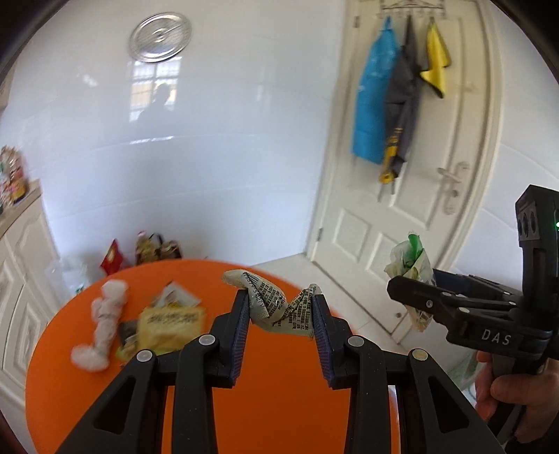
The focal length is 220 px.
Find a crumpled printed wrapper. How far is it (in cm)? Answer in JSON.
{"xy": [275, 304], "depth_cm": 11.5}
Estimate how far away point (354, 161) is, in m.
1.274
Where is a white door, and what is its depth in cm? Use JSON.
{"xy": [419, 174], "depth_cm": 91.1}
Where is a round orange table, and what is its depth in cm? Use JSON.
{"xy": [279, 401], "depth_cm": 21.8}
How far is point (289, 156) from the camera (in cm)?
117.1
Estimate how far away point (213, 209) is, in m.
1.107
